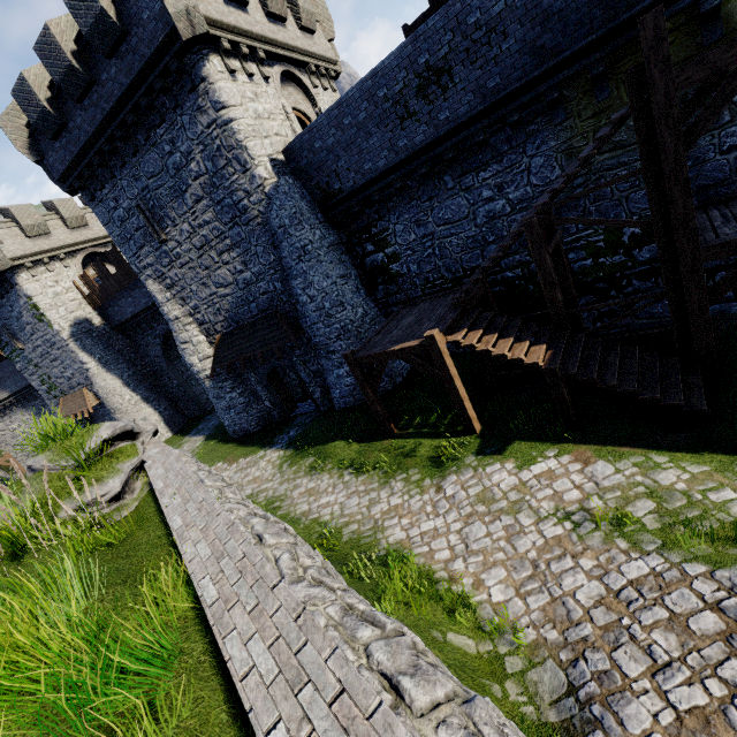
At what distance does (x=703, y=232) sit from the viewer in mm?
7824

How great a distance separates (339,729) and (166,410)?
30.0m

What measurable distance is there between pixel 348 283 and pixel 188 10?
9.45 metres

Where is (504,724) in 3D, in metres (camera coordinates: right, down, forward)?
(0.96, 2.50, 2.58)

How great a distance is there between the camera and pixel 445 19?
9570 millimetres

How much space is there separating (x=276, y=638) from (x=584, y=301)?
510 inches

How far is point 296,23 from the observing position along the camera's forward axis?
1630 cm

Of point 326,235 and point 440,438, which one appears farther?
point 326,235

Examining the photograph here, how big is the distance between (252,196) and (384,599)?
13.6 metres

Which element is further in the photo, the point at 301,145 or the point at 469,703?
the point at 301,145

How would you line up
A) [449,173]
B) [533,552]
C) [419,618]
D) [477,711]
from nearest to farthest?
1. [477,711]
2. [419,618]
3. [533,552]
4. [449,173]

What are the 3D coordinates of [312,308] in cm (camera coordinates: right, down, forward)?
(-220, -239, 1454)

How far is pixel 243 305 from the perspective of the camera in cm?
1675

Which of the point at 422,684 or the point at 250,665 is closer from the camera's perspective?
the point at 250,665

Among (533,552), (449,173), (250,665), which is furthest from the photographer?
(449,173)

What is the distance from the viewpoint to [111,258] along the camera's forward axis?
22.2 m

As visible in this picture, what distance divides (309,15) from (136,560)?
21892 millimetres

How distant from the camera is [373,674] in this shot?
276 centimetres

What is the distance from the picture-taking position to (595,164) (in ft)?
32.8

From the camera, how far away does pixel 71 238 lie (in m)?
25.0

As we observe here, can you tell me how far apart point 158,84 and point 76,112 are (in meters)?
4.41

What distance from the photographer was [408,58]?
10438 mm

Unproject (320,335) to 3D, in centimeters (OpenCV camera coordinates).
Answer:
(-195, -134, 1505)
